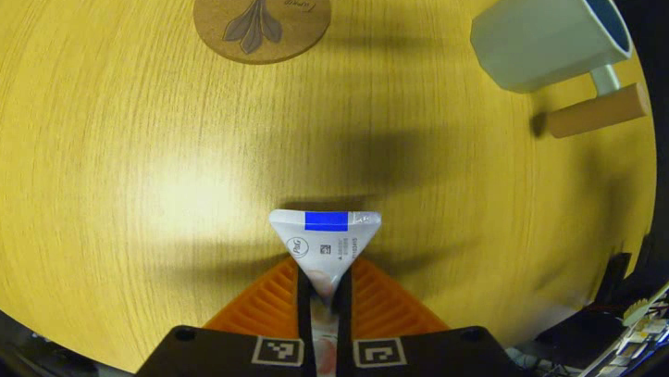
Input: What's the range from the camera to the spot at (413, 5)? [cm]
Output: 17.0 cm
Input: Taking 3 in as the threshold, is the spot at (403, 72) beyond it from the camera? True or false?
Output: true
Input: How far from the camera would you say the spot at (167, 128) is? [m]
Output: 0.139 m
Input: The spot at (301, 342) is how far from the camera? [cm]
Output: 7.9 cm
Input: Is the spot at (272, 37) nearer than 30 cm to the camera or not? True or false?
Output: true
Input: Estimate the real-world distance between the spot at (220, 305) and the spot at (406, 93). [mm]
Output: 182 mm
